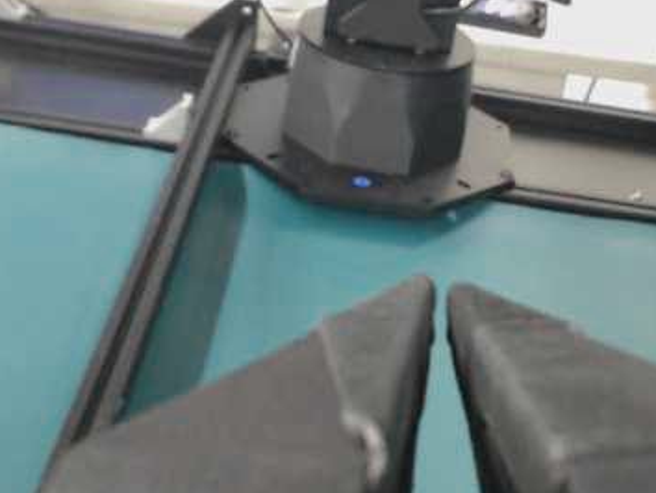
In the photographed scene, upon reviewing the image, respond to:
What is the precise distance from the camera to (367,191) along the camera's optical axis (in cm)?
80.2

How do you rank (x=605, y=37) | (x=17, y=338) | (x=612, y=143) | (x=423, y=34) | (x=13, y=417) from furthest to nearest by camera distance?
1. (x=605, y=37)
2. (x=612, y=143)
3. (x=423, y=34)
4. (x=17, y=338)
5. (x=13, y=417)

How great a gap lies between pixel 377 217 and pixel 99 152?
0.20 m

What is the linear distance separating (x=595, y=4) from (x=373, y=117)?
760mm

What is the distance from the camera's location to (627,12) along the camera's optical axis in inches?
57.18

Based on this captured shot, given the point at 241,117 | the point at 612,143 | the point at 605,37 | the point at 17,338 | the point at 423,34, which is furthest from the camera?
the point at 605,37

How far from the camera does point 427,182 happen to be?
2.711 feet

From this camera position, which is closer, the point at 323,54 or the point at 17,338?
the point at 17,338

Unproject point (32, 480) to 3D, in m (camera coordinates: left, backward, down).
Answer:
(0.133, -0.553, 0.106)

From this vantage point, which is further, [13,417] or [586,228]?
[586,228]

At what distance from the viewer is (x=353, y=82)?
78.4cm

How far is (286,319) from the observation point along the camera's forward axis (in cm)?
69.1

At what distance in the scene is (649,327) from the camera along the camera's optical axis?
732mm

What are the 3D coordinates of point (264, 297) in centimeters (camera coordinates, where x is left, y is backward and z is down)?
(3.7, -70.7, 3.0)

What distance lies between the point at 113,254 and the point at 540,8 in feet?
2.66

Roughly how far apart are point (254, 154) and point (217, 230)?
0.268 feet

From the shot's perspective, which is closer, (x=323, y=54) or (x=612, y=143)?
(x=323, y=54)

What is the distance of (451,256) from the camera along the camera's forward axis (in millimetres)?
776

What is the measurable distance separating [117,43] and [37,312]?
0.38 meters

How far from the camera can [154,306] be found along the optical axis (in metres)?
0.62

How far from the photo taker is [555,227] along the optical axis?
2.726 feet

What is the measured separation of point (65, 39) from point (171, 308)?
38.7cm

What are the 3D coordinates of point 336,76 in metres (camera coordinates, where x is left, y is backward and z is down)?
(-0.006, -0.786, -0.110)
